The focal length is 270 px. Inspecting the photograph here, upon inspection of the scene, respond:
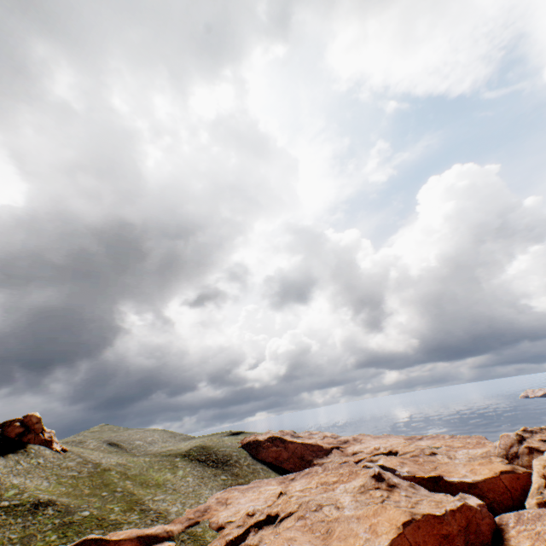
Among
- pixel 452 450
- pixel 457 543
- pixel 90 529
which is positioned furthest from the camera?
pixel 452 450

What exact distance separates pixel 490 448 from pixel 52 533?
9623cm

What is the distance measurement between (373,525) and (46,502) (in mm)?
52291

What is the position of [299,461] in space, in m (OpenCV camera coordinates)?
(7.13, 50.14, 72.44)

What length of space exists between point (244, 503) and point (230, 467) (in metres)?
18.0

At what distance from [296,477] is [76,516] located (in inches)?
1604

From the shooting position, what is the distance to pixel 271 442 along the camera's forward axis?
7719cm

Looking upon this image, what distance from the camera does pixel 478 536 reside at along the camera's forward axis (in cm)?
3859

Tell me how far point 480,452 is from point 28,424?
111 m

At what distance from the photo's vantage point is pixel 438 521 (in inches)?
1382

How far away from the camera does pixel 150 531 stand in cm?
4053

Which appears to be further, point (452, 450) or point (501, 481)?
point (452, 450)

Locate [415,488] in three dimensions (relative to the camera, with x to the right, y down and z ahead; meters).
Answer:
(25.35, 38.44, 48.72)

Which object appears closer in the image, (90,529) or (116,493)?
(90,529)

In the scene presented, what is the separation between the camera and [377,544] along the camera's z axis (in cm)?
3172

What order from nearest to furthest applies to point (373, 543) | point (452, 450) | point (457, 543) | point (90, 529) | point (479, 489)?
1. point (373, 543)
2. point (457, 543)
3. point (90, 529)
4. point (479, 489)
5. point (452, 450)

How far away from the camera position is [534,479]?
155ft

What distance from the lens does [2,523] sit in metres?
40.5

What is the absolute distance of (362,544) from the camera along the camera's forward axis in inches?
1277

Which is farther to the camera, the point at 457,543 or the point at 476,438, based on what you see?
the point at 476,438

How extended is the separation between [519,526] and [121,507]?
61.9 metres

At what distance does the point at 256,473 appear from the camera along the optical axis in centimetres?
6588

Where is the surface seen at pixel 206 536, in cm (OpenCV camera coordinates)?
(-1022, 4070, 4222)
